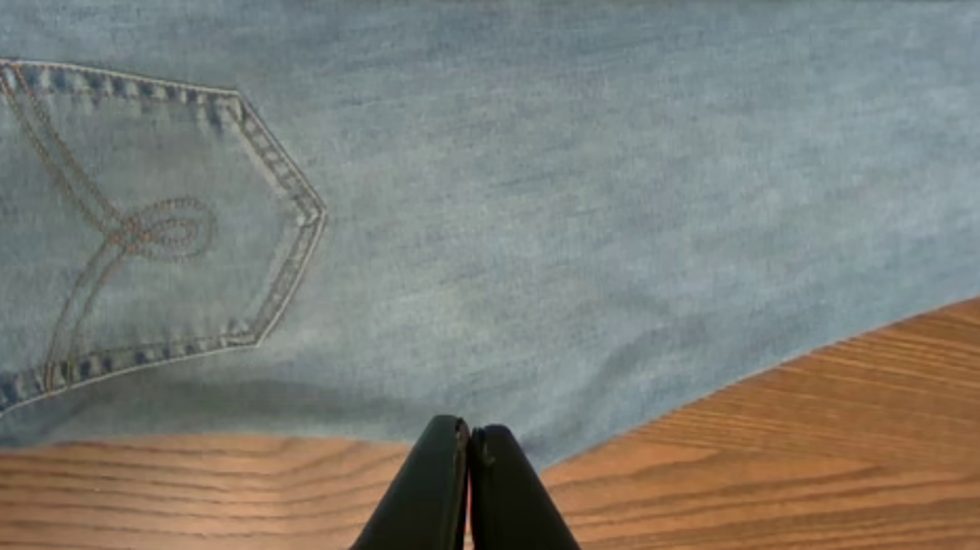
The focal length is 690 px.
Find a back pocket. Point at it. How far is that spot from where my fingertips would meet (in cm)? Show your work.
Where the fingertips would meet: pixel (467, 451), depth ~ 9.5 cm
Back pocket: pixel (93, 228), depth ~ 28.8 cm
Ahead = object depth - fingertip depth = 28.8 - 9.5 = 19.3 cm
Right of the fingertips ~ -16.0 cm
Down from the fingertips ~ -2.5 cm
Distance = sqrt(ahead**2 + right**2 + down**2) = sqrt(19.3**2 + (-16.0)**2 + (-2.5)**2) = 25.2 cm
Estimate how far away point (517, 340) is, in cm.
33.7
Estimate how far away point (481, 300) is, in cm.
33.1
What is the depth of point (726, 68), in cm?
35.5
